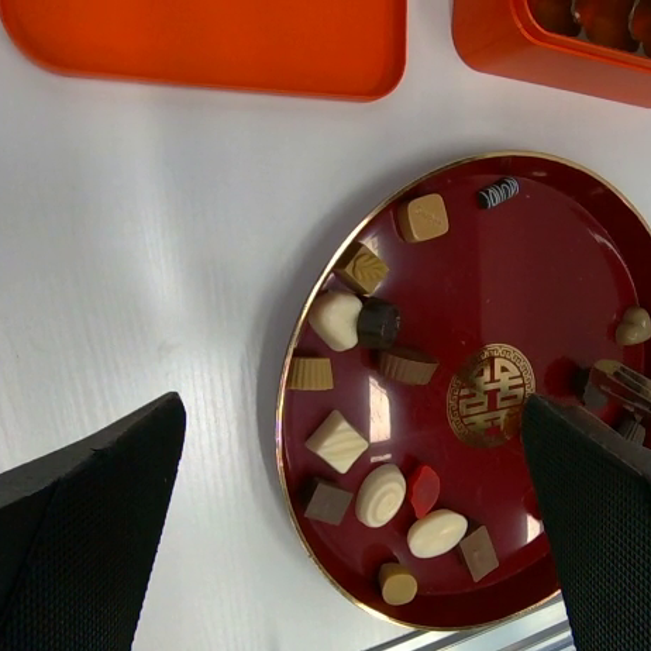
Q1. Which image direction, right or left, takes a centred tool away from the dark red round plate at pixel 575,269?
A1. Left

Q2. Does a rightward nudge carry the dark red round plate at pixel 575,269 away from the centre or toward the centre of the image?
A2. Away from the centre

